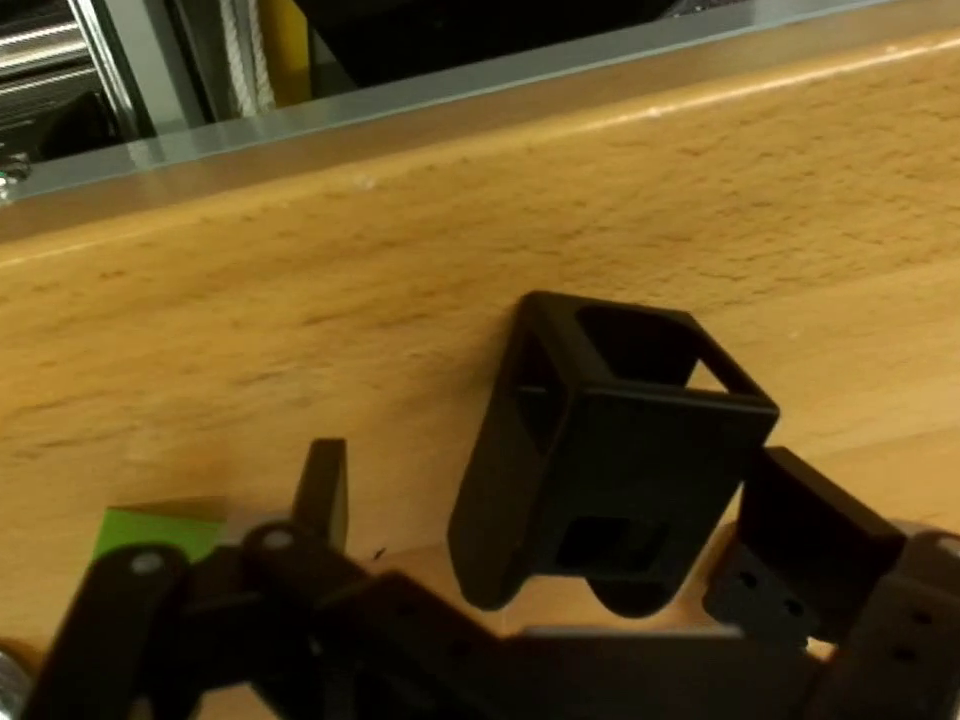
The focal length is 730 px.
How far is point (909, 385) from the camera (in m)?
0.207
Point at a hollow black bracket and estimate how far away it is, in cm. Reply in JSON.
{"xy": [644, 460], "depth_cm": 14.9}
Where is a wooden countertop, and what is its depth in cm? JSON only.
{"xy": [164, 380], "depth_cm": 17.6}
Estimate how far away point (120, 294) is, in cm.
16.3
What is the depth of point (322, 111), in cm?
20.3
